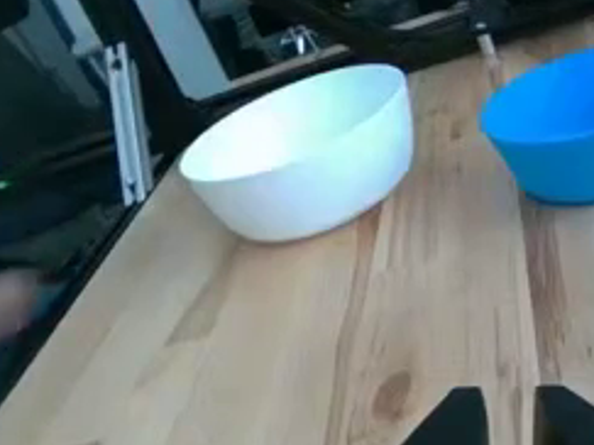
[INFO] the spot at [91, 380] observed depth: 47.6 centimetres.
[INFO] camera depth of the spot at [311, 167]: 48.3 centimetres.
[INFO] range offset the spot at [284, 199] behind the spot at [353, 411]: 14.8 centimetres.
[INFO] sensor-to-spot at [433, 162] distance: 53.9 centimetres.
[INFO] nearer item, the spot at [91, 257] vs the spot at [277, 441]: The spot at [277, 441].
